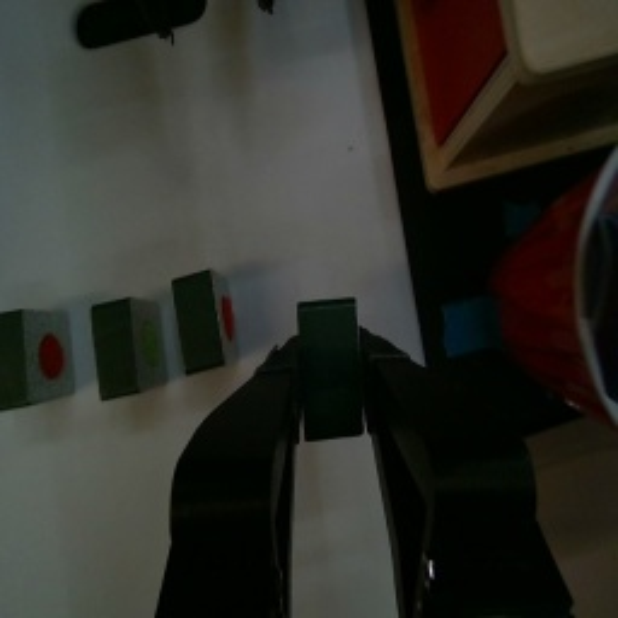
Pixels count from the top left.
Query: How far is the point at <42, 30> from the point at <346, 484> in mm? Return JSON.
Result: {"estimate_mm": 285}
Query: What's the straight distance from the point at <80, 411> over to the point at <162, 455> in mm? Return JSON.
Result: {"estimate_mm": 54}
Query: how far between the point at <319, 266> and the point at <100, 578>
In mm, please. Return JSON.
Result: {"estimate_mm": 194}
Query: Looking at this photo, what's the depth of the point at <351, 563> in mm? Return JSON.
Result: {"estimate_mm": 227}
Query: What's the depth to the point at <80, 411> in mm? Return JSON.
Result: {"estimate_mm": 229}
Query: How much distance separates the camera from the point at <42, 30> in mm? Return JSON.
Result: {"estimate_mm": 236}
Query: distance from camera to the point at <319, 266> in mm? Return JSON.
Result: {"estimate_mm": 232}
